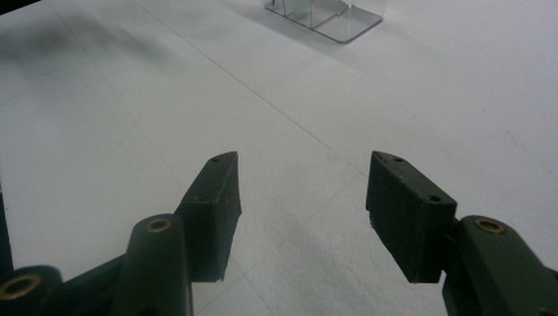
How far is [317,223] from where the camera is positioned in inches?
6.46

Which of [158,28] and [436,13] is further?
[158,28]

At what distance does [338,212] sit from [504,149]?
11.1 cm

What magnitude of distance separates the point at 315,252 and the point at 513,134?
14.7 cm

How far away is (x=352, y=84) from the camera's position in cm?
22.9

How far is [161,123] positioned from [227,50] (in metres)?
0.104

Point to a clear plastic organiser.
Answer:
(325, 15)

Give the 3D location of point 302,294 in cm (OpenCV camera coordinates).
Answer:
(1.2, 6.9, 14.3)

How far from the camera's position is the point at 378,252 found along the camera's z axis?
15.0 cm

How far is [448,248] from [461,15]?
10.97 inches

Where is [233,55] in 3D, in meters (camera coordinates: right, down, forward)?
(-0.044, -0.099, 0.279)

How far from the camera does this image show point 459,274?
0.065 metres

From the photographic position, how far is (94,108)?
26.2 centimetres

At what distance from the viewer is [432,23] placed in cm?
26.3

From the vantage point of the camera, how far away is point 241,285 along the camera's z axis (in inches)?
5.91

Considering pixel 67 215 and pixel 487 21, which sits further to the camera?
pixel 487 21

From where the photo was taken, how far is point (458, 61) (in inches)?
8.92

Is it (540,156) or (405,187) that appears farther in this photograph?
(540,156)
